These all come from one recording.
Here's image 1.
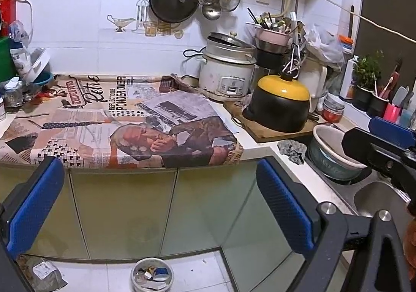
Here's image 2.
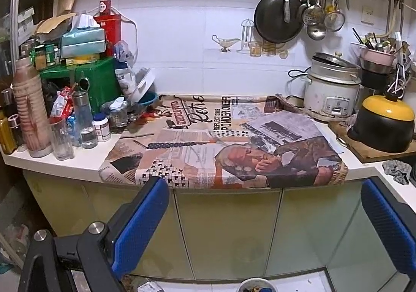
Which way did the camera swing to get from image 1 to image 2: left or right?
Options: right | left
left
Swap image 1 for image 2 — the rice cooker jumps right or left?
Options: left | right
right
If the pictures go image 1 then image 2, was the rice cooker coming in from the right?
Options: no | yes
no
